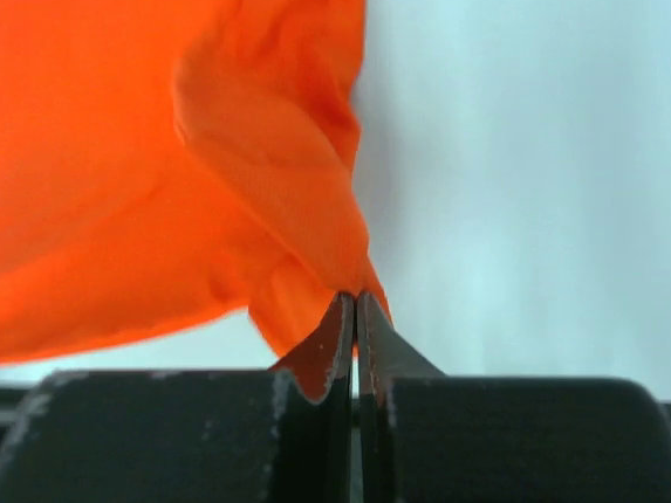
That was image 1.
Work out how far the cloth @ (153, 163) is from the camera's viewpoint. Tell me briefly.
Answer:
The cloth @ (153, 163) sits 34.0 cm from the camera.
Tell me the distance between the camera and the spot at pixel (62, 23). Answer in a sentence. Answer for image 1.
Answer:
In camera coordinates, the spot at pixel (62, 23) has a depth of 33.1 cm.
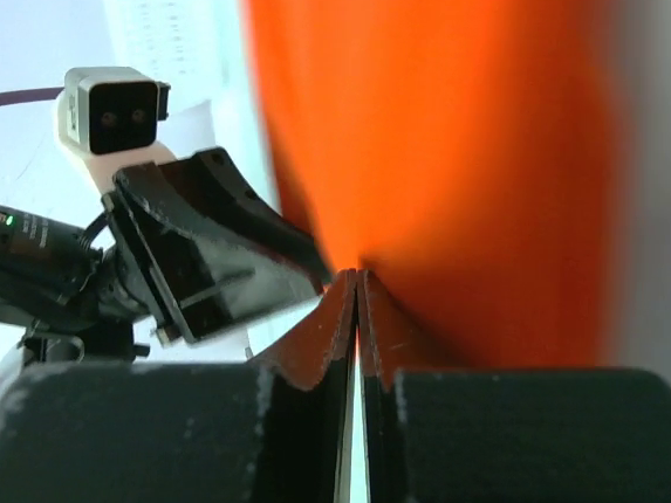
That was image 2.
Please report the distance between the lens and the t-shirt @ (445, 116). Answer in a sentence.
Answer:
Along the camera's viewing axis, the t-shirt @ (445, 116) is 14.5 cm out.
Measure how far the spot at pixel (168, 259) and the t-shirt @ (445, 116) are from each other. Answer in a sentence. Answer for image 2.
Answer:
Measured in 3D, the distance from the spot at pixel (168, 259) to the t-shirt @ (445, 116) is 17.1 cm.
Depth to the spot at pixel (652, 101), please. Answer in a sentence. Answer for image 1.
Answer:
Relative to the camera, the spot at pixel (652, 101) sits at a depth of 33.1 cm.
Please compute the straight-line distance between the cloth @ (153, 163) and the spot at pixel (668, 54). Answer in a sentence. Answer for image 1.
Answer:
The straight-line distance between the cloth @ (153, 163) and the spot at pixel (668, 54) is 39.3 cm.
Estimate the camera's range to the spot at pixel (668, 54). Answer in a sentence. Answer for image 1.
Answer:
The camera is separated from the spot at pixel (668, 54) by 32.4 cm.
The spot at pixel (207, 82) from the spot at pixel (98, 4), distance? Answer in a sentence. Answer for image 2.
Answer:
The real-world distance between the spot at pixel (207, 82) and the spot at pixel (98, 4) is approximately 38.1 cm.
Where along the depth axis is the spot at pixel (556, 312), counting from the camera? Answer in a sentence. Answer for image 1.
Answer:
The estimated depth of the spot at pixel (556, 312) from the camera is 37.3 cm.
